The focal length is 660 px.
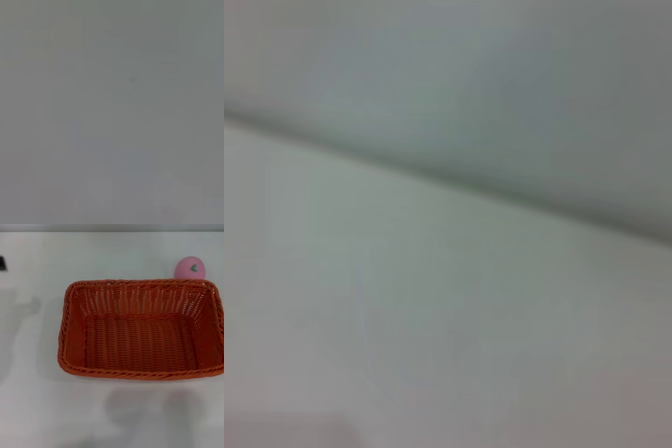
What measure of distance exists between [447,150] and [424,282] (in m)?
0.099

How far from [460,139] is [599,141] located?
92 millimetres

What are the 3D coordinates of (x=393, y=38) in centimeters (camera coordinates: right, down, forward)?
(-3.3, -11.2, 40.1)

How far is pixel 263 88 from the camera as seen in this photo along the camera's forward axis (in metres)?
0.435

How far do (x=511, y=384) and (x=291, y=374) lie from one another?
134 millimetres

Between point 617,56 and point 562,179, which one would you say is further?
point 562,179

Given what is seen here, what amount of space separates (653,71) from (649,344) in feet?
0.609

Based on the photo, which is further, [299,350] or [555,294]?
[555,294]

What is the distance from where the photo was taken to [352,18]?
0.392 m

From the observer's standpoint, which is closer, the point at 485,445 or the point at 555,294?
the point at 485,445

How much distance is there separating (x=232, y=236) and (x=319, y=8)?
5.86 inches

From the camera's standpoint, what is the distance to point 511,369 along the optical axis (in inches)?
16.47

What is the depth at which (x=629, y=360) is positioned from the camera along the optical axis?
45.7 centimetres

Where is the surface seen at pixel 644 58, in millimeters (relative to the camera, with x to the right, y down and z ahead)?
(114, -97, 402)

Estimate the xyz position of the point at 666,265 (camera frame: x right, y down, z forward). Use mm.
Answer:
(168, 32, 530)

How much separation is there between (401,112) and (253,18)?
0.112 metres

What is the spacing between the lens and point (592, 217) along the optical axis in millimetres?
529

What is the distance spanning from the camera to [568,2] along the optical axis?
37.5cm

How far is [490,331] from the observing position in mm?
432

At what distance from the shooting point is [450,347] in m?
0.414

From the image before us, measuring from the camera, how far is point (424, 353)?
1.325 ft
